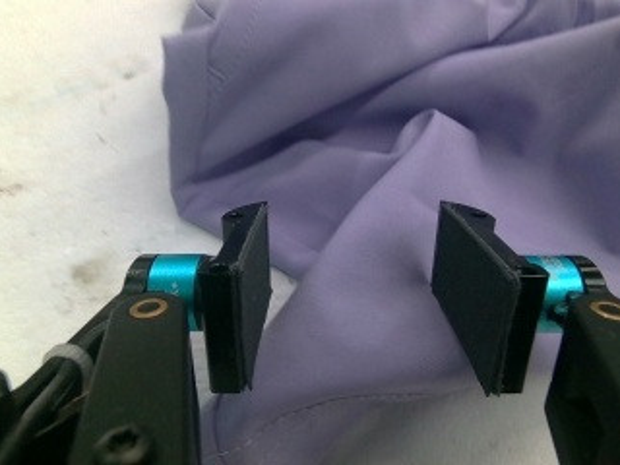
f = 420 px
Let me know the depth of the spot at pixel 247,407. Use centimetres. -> 9.2 centimetres.
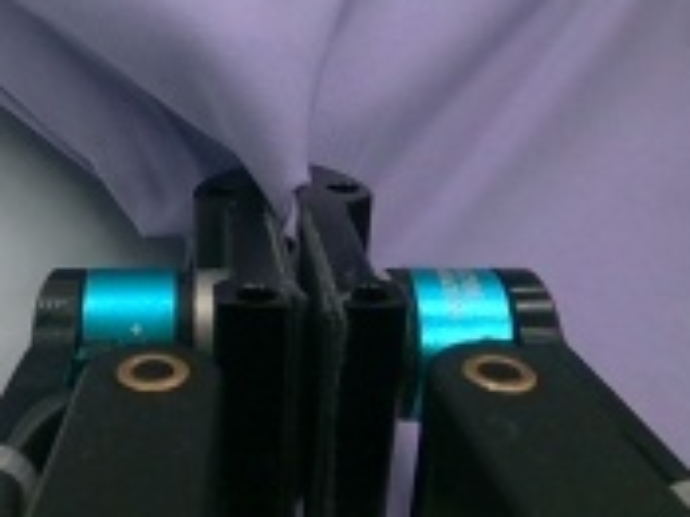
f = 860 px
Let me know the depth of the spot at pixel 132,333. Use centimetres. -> 8.2 centimetres.
